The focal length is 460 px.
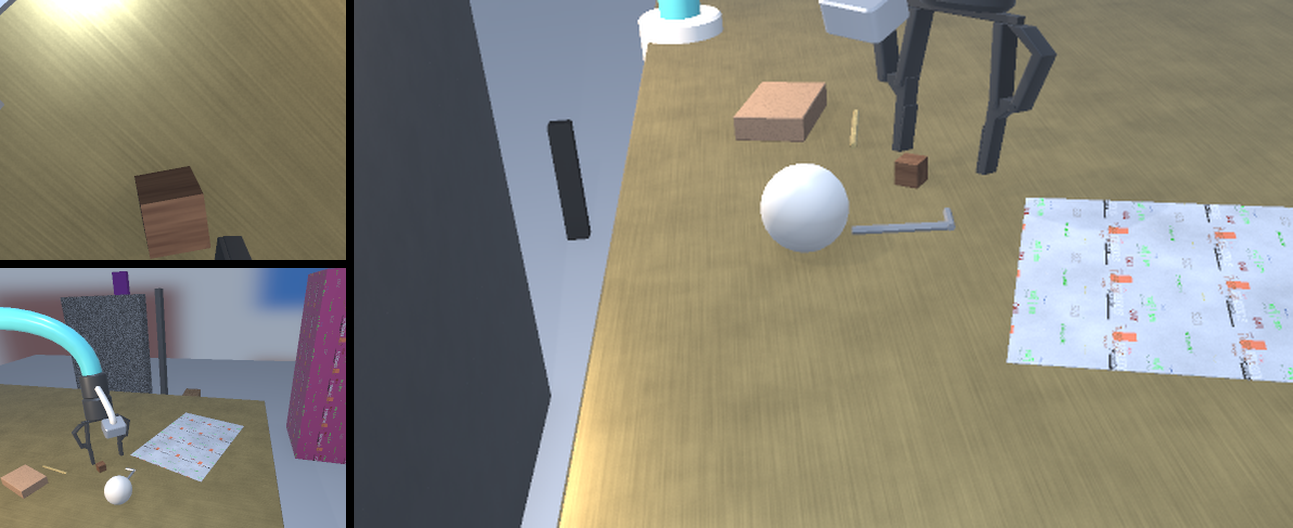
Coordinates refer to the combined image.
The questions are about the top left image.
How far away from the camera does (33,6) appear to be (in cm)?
12.4

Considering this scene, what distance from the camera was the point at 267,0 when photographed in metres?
0.136

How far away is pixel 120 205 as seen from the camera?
15.2 centimetres

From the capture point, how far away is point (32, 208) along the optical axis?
0.147 meters

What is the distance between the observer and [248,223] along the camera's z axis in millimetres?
162

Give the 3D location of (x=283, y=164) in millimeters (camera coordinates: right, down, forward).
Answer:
(35, 11, 156)

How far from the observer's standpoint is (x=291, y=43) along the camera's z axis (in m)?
0.142

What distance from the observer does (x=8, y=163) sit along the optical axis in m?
0.140

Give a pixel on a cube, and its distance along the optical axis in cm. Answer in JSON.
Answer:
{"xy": [173, 212], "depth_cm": 13.5}

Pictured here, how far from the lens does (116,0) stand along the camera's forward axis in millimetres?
128

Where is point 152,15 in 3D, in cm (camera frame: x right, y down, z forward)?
(-0.6, -3.3, 13.1)
